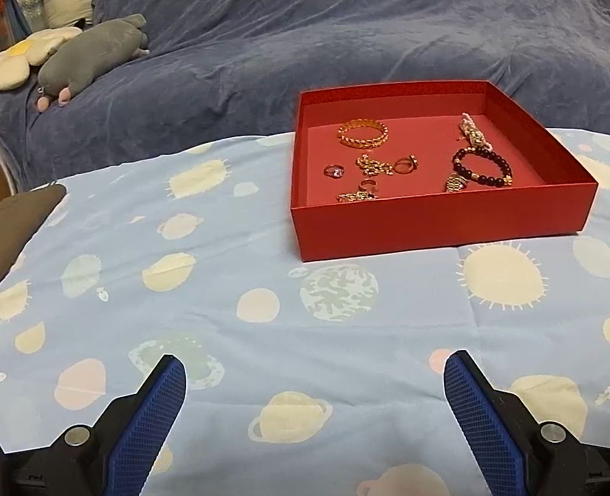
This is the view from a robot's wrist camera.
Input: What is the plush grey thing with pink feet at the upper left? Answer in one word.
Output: toy
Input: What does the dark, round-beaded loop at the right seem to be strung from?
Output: dark, shiny beads
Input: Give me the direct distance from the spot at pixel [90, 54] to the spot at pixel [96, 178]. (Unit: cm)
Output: 79.5
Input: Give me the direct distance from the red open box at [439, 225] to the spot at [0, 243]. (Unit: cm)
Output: 49.4
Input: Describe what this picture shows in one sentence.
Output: A shallow red box holding several pieces of jewelry sits on a light blue cloth patterned with planets, with a blue-grey covered couch behind it and two gripper fingers in the foreground.
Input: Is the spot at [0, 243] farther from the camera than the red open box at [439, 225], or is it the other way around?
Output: spot at [0, 243]
